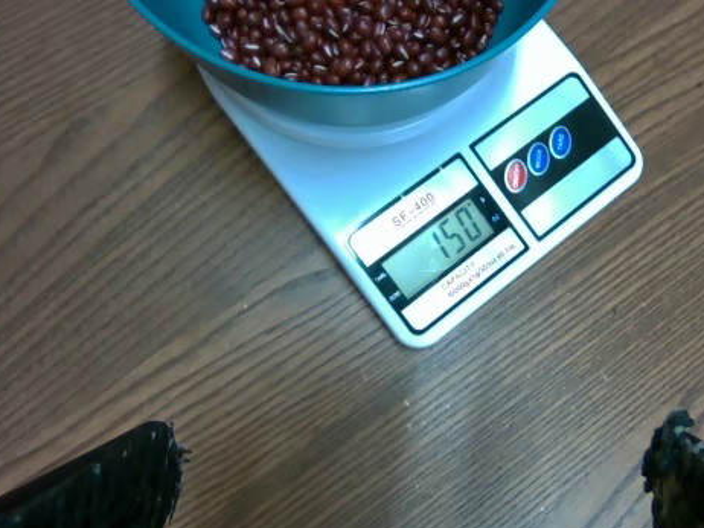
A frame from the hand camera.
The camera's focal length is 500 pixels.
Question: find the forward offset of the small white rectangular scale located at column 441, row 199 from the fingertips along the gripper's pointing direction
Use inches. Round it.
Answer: 6 inches

